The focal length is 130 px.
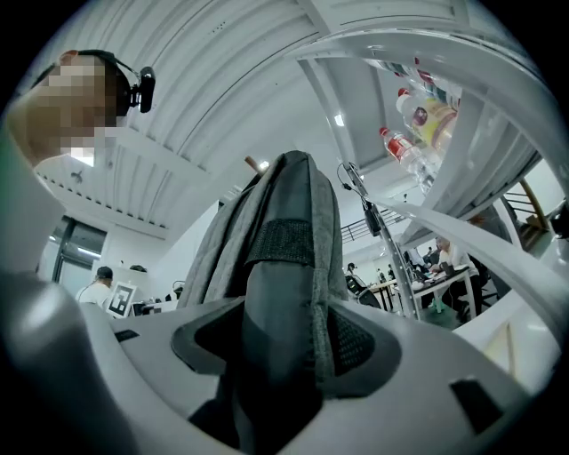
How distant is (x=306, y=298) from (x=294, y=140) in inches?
61.72

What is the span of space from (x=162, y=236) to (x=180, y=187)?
161.4 centimetres

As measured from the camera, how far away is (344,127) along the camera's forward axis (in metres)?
0.399

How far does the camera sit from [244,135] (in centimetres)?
116.5

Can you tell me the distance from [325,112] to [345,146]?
0.562 feet

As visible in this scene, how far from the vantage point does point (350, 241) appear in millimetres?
4847

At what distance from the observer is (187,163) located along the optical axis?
4.042 feet

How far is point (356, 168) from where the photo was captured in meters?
0.571

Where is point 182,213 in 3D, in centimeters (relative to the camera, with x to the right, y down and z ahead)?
(-170.5, -25.1, 191.7)

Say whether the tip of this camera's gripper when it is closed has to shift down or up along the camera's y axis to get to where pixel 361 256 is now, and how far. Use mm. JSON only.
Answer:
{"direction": "down", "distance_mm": 1107}

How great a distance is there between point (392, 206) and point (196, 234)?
389.0 cm

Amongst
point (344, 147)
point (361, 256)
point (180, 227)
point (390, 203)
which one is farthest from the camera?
point (361, 256)

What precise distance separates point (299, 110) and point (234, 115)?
0.610 m

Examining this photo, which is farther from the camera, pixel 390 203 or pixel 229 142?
pixel 229 142

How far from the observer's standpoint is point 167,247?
242.3 centimetres

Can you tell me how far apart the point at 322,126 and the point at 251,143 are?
767 millimetres

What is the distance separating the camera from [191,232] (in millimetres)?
3069

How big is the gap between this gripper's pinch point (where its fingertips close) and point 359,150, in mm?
624

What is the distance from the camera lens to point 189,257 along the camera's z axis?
9.381 feet

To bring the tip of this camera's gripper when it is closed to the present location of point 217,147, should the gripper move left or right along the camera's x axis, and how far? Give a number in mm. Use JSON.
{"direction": "left", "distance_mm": 713}

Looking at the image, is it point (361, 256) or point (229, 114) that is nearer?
point (229, 114)

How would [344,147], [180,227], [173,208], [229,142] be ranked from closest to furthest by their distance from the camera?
1. [344,147]
2. [229,142]
3. [173,208]
4. [180,227]

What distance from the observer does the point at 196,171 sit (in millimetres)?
1356

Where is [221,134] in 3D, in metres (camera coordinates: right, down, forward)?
(-0.634, -0.945, 1.113)

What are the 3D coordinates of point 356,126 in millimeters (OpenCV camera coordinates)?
(263, -375, 388)

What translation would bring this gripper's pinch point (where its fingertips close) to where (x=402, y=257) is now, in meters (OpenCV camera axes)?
(0.435, 0.051, 0.288)

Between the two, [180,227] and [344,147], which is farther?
[180,227]
